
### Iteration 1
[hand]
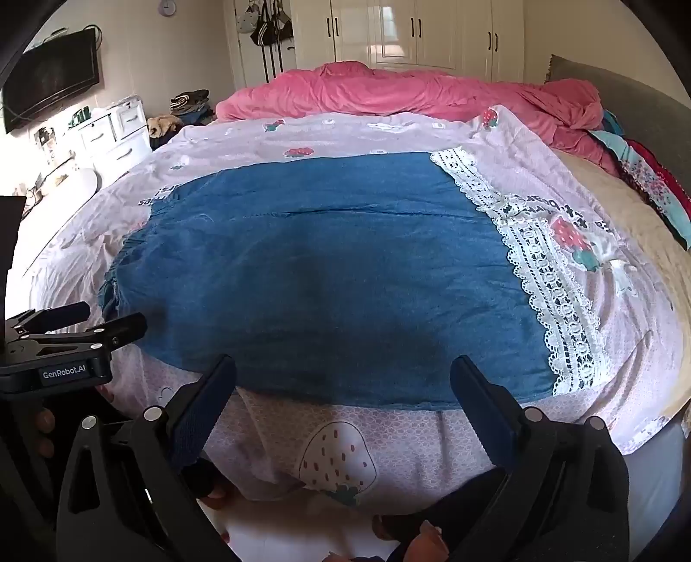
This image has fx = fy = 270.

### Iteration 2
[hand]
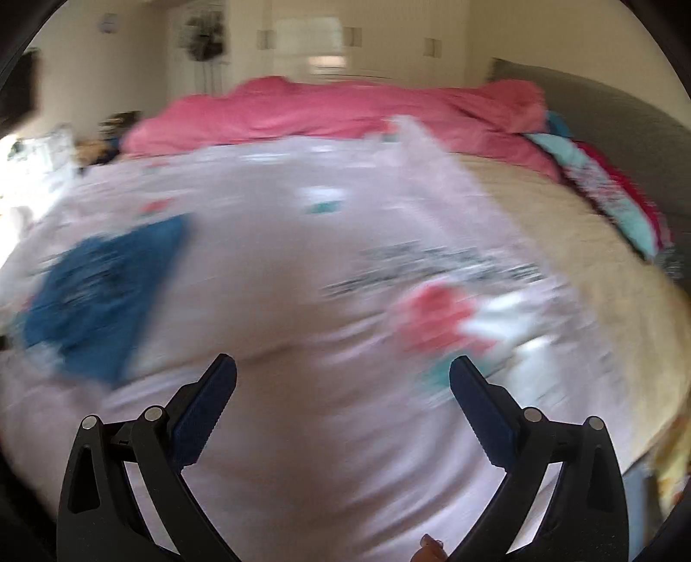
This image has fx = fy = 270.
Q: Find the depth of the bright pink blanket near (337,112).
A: 651 millimeters
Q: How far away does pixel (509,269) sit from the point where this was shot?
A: 259 millimeters
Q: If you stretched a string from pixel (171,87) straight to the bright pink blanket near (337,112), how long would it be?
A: 3212 millimeters
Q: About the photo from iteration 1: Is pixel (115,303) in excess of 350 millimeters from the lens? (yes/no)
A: no
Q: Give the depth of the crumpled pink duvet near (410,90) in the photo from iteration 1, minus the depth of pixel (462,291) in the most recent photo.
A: 451 millimeters
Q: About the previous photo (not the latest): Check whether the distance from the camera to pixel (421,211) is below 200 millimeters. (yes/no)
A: no
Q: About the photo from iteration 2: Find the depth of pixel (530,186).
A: 539 millimeters
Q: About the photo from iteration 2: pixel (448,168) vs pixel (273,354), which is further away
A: pixel (448,168)
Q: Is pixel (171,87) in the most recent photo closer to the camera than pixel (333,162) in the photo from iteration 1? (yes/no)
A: no
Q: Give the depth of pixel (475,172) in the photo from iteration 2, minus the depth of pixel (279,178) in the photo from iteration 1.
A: 197 millimeters
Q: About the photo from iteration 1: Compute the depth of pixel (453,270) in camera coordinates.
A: 207 millimeters
